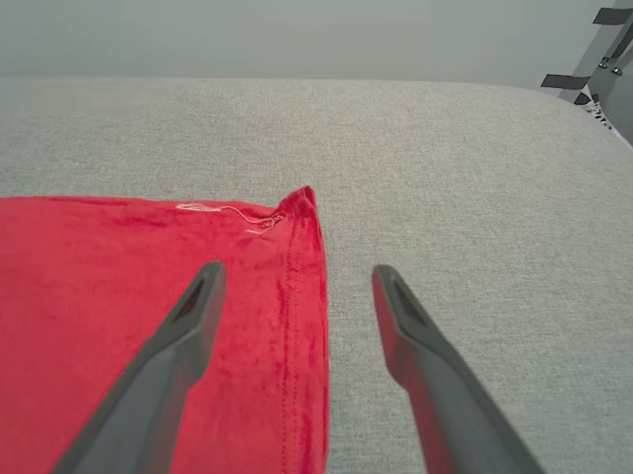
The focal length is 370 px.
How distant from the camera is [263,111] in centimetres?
28.4

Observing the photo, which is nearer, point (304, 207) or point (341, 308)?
point (341, 308)

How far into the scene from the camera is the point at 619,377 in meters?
0.18

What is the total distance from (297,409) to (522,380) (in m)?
0.10

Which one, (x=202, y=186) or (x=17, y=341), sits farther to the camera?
(x=202, y=186)

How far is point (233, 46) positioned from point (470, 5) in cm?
28.9

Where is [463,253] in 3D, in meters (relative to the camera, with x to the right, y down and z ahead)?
(0.081, 0.009, 0.214)

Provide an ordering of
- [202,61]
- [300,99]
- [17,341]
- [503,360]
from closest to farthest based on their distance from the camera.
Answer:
[17,341] → [503,360] → [300,99] → [202,61]

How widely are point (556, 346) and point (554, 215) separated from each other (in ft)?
0.31

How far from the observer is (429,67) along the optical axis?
496 mm

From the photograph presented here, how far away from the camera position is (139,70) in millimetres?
491

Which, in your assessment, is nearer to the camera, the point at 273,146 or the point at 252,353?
the point at 252,353

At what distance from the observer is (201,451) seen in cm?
13.6

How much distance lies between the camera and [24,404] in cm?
13.4

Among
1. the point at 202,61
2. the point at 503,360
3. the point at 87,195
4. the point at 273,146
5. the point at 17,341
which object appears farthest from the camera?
the point at 202,61

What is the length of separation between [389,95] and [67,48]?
17.63 inches

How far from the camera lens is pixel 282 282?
0.18 meters

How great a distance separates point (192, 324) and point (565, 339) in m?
0.19

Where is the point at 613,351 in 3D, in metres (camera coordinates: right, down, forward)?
(0.145, 0.056, 0.188)

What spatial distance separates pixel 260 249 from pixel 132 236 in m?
0.07

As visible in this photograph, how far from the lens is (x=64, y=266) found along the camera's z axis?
0.567 feet

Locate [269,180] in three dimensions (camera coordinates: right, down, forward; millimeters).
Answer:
(-30, -36, 232)

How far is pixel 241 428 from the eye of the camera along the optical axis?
0.14 metres
